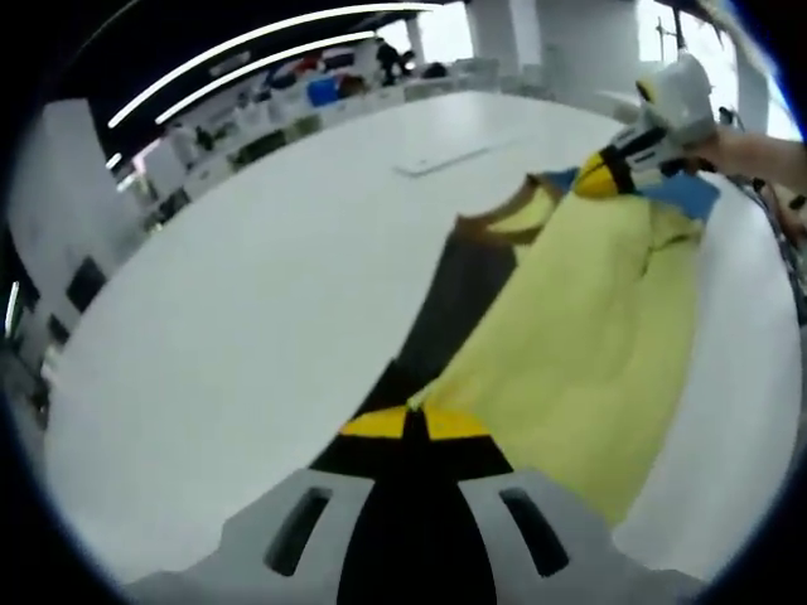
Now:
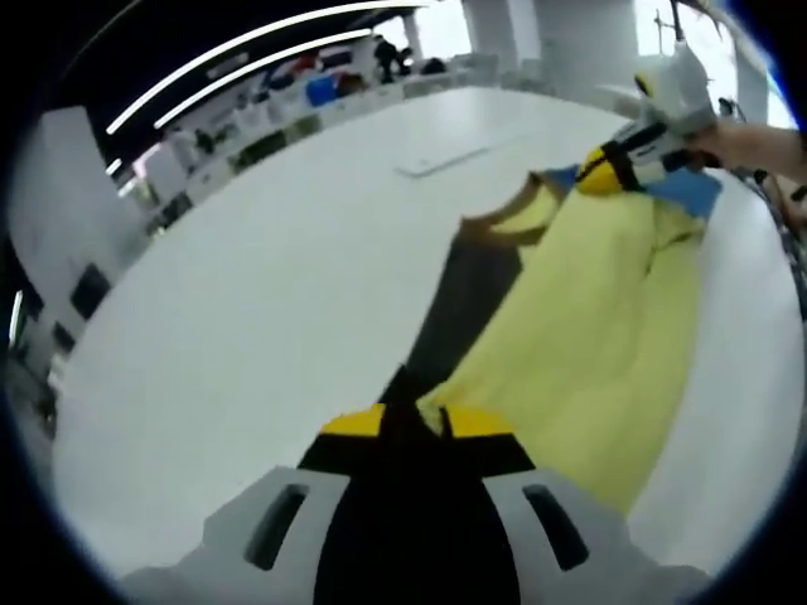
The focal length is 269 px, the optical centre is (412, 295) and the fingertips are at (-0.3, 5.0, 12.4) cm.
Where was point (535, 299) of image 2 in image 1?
[527, 296]
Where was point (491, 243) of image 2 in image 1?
[486, 242]
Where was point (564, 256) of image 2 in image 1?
[559, 256]
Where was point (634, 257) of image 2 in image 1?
[630, 258]
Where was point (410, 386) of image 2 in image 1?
[400, 382]
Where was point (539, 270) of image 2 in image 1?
[533, 269]
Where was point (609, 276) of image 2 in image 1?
[605, 277]
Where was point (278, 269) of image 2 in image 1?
[271, 263]
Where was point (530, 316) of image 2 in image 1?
[521, 313]
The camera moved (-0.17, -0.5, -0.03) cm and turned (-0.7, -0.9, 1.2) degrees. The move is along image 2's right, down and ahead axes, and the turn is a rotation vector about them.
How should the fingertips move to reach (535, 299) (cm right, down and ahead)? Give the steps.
Match in image 1: (527, 296)
Lens distortion: small
Without the rotation = (527, 296) rotated by (0.7, 0.9, -1.2) degrees = (532, 290)
Parallax in y = 290 - 299 = -9 px, too small to triangulate
Depth: about 14.6 cm
Right of the camera: about 7.2 cm
Down from the camera: about 0.2 cm
From the fingertips = (right, down, depth) - fingertips = (7.2, 0.2, 14.6) - (-0.3, 5.0, 12.4) = (7.5, -4.8, 2.2) cm
If I closed now, would that point be between the fingertips? no
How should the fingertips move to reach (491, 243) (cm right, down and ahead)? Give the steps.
Match in image 1: (486, 242)
Lens distortion: small
Without the rotation = (486, 242) rotated by (0.7, 0.9, -1.2) degrees = (490, 237)
Parallax in y = 237 - 243 = -6 px, too small to triangulate
Depth: about 19.5 cm
Right of the camera: about 5.9 cm
Down from the camera: about -3.9 cm
From the fingertips = (right, down, depth) - fingertips = (5.9, -3.9, 19.5) - (-0.3, 5.0, 12.4) = (6.2, -8.9, 7.1) cm
If I closed now, would that point be between the fingertips? no
